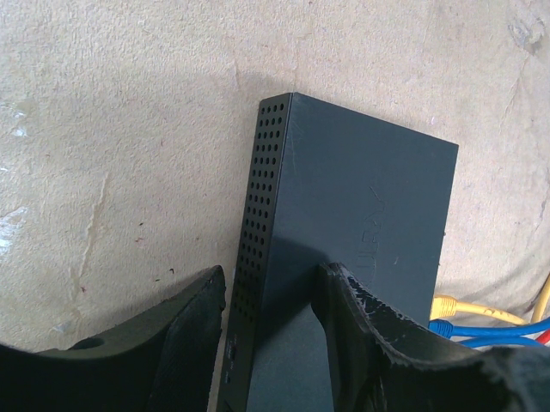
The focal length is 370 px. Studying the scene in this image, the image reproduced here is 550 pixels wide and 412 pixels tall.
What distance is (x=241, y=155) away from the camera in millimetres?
151

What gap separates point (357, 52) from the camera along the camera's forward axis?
0.567 ft

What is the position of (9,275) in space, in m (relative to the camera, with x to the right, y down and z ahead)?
(-0.082, 0.022, 0.118)

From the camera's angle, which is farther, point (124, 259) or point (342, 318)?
point (124, 259)

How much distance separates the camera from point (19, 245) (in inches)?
4.68

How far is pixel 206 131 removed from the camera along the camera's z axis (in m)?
0.14

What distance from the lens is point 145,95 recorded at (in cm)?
13.1

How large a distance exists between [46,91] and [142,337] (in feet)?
0.28

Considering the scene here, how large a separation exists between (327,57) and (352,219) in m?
0.07

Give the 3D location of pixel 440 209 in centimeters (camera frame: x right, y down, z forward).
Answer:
(8.2, 0.2, 17.7)

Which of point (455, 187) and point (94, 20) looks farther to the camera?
point (455, 187)

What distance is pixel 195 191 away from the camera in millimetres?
143

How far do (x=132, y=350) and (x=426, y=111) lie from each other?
0.19m

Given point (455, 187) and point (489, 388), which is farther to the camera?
point (455, 187)

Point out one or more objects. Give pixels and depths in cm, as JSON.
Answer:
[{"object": "switch", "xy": [357, 206], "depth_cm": 15.1}]

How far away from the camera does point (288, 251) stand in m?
0.14

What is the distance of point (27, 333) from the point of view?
0.402 ft

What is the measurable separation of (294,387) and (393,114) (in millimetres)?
138
